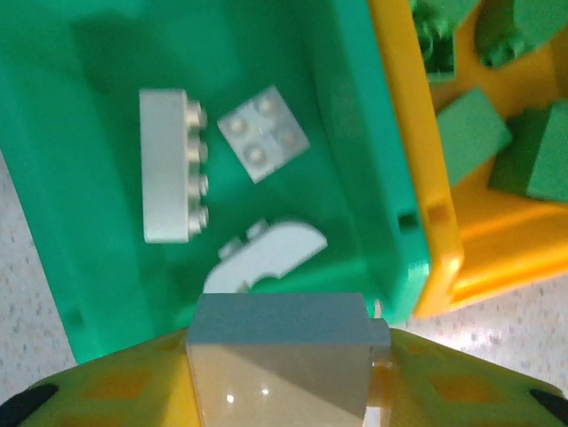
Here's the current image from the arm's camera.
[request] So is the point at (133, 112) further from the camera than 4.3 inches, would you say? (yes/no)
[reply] Yes
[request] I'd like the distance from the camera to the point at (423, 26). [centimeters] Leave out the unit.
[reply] 15.4
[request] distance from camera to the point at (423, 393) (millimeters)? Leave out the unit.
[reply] 60
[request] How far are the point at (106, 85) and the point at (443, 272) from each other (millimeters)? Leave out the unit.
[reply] 172
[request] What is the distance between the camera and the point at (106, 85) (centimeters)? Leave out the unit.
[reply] 17.7
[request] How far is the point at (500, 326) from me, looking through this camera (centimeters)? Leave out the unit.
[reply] 20.2
